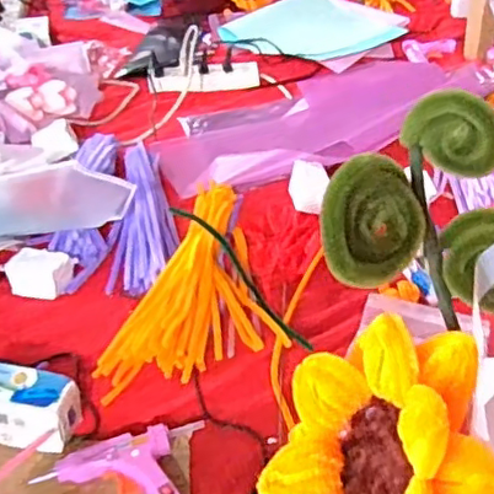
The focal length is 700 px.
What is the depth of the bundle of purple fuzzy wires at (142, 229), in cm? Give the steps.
Opposite edges: (138, 143), (109, 294)
Physical size ~ 20.7 cm
Size in pixels = sqrt((138 - 109)**2 + (294 - 143)**2) = 154 px
Depth = focal length * physical size / size in pixels = 700 * 20.7 / 154 = 94.1 cm
